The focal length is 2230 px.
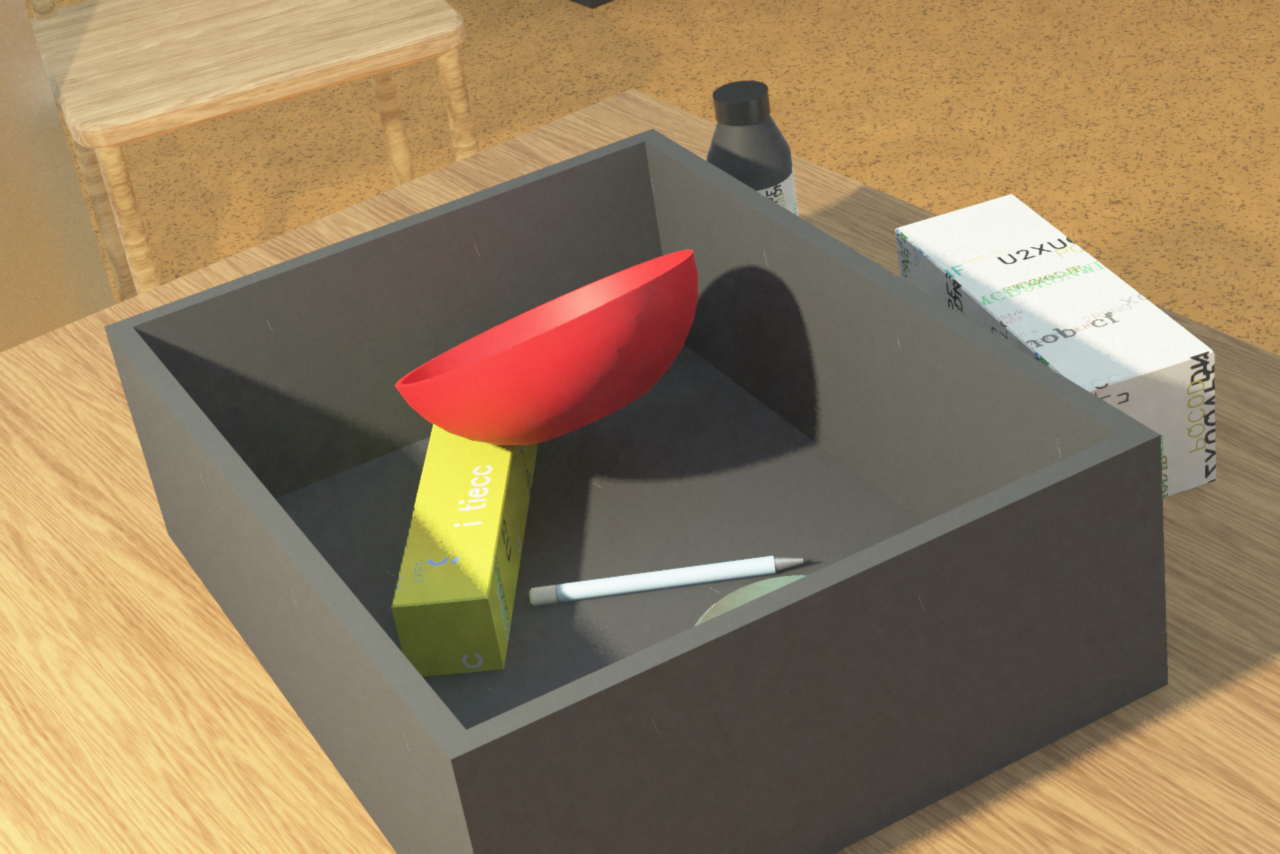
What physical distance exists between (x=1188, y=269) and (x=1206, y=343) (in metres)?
1.586

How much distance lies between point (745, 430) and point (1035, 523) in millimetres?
302

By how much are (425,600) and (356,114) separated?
8.504ft

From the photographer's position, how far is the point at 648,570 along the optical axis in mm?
1024

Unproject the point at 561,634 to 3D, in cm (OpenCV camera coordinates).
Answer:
(-3.5, 9.2, 99.2)

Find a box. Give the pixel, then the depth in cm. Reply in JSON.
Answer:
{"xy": [463, 555], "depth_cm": 98.5}

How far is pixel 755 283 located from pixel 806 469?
9.5 centimetres

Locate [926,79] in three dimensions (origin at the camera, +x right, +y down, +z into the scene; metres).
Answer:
(0.418, -0.507, 3.261)

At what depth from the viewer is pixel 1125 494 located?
2.786ft

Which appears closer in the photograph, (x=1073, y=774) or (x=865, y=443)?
(x=1073, y=774)

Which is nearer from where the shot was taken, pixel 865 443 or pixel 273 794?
pixel 273 794

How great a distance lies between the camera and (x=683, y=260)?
1009 mm

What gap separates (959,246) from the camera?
111.0cm

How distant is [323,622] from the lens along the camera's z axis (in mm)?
848

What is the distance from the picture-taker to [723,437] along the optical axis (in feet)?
3.654

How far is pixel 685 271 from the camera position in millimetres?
1009

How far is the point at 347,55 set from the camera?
7.850 feet

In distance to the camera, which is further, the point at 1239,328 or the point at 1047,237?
the point at 1239,328
